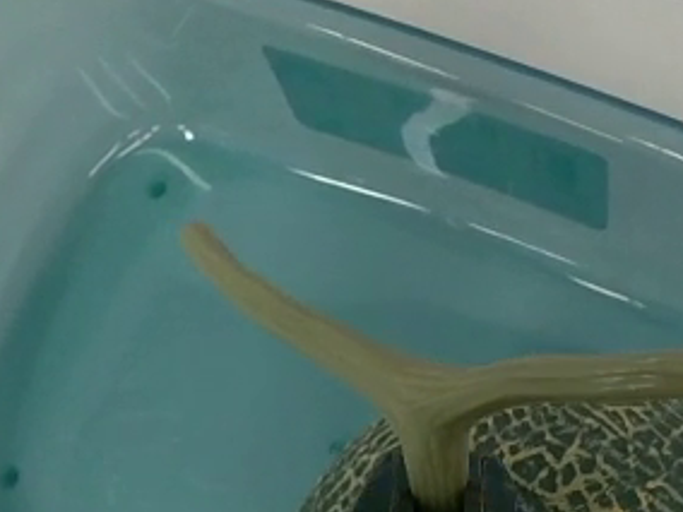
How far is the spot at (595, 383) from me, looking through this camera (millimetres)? About 160 millimetres from the camera.
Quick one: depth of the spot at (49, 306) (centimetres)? Somewhere near 39.6 centimetres.
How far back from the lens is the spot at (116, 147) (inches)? Its depth is about 15.5 inches.
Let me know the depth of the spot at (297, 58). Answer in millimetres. I'd say 323 millimetres.
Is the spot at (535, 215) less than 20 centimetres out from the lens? No
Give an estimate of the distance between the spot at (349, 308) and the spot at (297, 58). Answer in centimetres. I'd say 9.4 centimetres.
